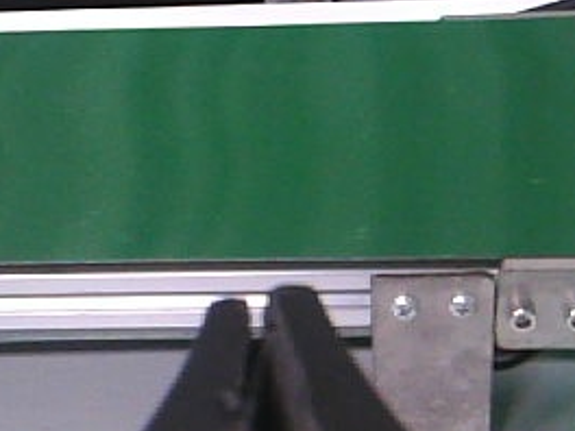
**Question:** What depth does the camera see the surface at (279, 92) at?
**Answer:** 14.8 in.

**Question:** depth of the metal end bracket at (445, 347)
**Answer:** 12.2 in.

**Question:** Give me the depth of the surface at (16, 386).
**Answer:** 14.3 in.

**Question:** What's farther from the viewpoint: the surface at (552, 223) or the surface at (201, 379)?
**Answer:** The surface at (552, 223).

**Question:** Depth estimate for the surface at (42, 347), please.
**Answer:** 14.1 in.

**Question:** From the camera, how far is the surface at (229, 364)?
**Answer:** 3.8 in.

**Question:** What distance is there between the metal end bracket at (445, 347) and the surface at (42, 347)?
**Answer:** 5.3 in.

